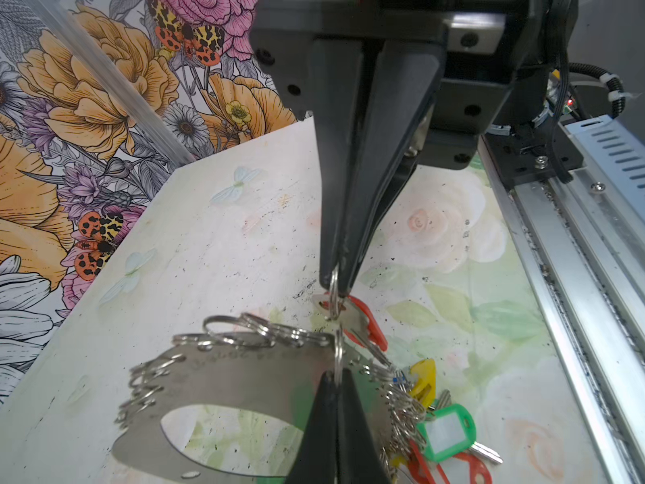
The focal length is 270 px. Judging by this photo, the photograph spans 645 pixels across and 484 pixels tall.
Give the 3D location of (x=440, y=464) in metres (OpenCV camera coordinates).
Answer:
(0.077, 0.134, 0.175)

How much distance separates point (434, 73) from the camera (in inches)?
3.17

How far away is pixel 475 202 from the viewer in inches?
11.04

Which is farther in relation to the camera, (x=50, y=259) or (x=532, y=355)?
(x=50, y=259)

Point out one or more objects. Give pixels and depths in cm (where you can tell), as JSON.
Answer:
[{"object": "aluminium rail", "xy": [588, 293], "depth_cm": 19.3}, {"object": "keys", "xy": [352, 319]}, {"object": "keyring", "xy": [233, 377]}]

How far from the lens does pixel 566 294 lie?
199 millimetres

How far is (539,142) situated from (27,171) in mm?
824

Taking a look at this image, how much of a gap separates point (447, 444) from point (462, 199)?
21.8 centimetres

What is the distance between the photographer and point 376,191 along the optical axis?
0.09 meters

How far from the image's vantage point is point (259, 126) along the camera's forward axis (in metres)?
0.73

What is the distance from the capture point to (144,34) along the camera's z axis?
1.992 feet

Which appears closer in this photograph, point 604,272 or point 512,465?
point 512,465

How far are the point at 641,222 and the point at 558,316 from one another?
10.2cm

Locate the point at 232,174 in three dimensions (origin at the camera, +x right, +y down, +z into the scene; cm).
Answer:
(-19.0, -13.6, 59.0)

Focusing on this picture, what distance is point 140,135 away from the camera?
74.4 cm

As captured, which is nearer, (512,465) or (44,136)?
(512,465)

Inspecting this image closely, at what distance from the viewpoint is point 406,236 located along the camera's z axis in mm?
295

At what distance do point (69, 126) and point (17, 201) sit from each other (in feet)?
0.61
